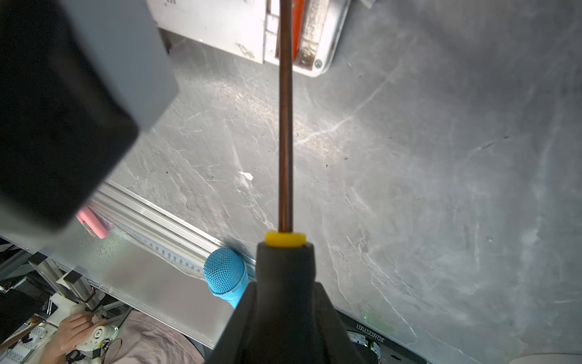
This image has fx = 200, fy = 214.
The distance from the surface at (471, 310) to the surface at (263, 43) is 29 centimetres.
Measured point to point, the surface at (355, 257) and the surface at (241, 177) are 14 centimetres apart.
From the lens, the surface at (355, 257) is about 21 centimetres away.
When the surface at (471, 310) and the surface at (458, 262) are compared by distance to the camera, the closer is the surface at (458, 262).
